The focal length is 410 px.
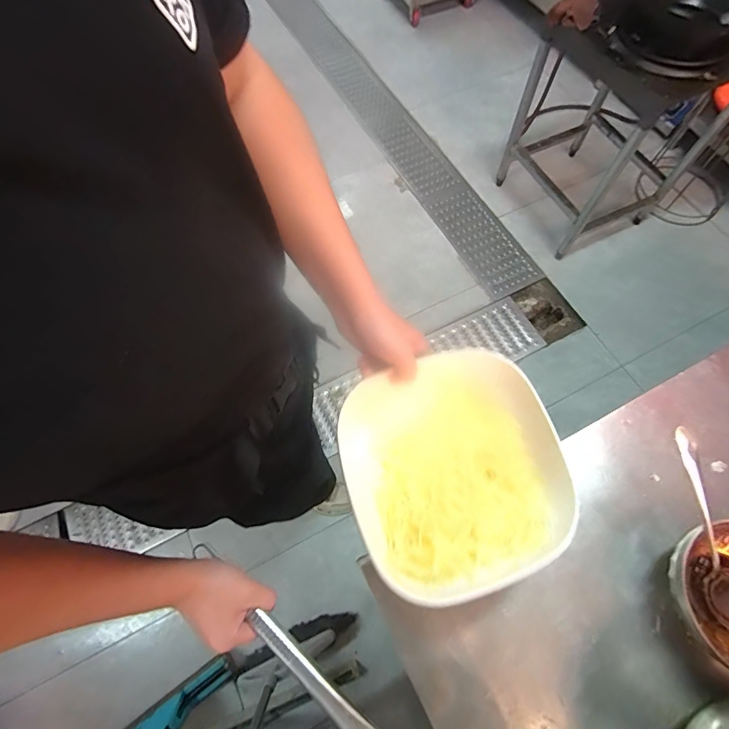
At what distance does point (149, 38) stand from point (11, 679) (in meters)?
1.689

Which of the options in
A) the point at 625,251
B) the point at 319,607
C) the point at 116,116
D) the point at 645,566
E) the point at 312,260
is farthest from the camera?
the point at 625,251

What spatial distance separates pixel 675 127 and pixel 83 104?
8.460ft

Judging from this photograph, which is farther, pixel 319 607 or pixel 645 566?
pixel 319 607

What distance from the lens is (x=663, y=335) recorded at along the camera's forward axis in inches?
63.58

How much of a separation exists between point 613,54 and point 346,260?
4.449 ft

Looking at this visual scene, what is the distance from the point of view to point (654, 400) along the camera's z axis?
25.55 inches

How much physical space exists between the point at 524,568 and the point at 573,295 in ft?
5.035

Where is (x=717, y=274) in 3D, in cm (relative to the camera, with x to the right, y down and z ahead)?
(148.5, -38.0, 173.9)

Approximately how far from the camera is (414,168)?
200.4cm

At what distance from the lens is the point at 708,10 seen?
118.3 centimetres

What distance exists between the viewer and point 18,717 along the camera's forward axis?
3.965 feet

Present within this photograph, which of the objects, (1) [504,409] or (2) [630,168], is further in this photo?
(2) [630,168]

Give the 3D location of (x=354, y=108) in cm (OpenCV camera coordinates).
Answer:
(-5.3, -136.5, 220.4)

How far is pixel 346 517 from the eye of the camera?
1.369 meters

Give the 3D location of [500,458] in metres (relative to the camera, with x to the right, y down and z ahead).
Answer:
(0.165, 0.114, 0.502)

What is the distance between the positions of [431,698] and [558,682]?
0.161 m

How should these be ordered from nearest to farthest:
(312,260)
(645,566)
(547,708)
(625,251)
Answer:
1. (312,260)
2. (547,708)
3. (645,566)
4. (625,251)

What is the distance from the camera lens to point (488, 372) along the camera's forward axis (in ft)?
1.674

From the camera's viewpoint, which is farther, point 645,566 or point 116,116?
point 645,566

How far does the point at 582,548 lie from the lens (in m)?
0.575

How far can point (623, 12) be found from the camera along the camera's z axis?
1.254 m

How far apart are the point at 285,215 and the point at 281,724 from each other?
132.1cm
